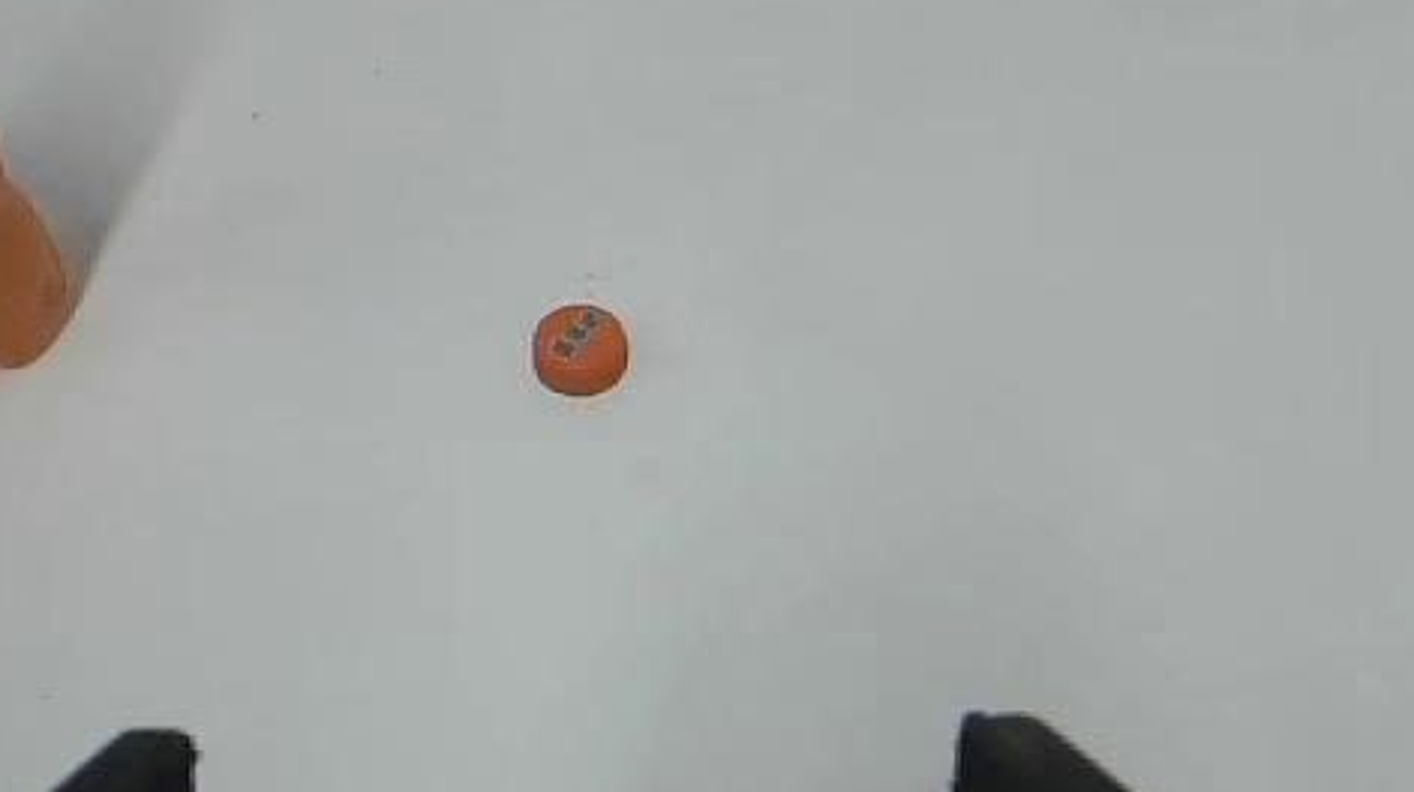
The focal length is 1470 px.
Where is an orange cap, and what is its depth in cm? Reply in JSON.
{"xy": [577, 343], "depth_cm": 44.7}
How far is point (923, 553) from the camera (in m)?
0.414
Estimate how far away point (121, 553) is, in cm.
42.4
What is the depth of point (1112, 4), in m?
0.551
